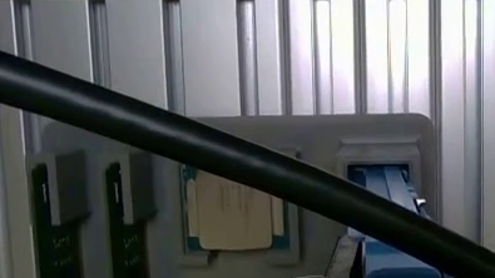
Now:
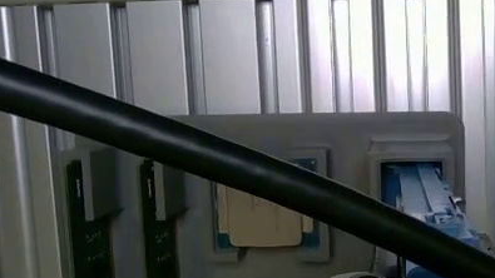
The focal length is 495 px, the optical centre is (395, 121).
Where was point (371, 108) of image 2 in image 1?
[351, 110]
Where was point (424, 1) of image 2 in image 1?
[405, 4]
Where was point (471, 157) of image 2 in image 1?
[451, 160]
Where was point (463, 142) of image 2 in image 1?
[439, 144]
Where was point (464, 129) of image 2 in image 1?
[441, 132]
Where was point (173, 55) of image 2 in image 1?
[153, 53]
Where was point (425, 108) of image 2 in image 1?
[404, 110]
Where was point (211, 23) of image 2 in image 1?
[191, 21]
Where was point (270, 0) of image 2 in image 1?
out of view
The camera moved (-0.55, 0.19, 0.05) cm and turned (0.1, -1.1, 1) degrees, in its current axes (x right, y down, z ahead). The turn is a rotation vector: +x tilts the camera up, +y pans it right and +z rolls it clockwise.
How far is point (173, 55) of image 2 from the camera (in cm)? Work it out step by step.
In image 1: (153, 53)
Lens distortion: small
Without the rotation = (153, 53) rotated by (-0.1, 1.1, -1) degrees = (164, 59)
Parallax in x = 164 - 173 = -9 px, too small to triangulate
Depth by eye: about 26.3 cm
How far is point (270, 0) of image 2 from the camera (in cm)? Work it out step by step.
In image 1: out of view, so can't triangulate
Depth by eye: about 26.4 cm
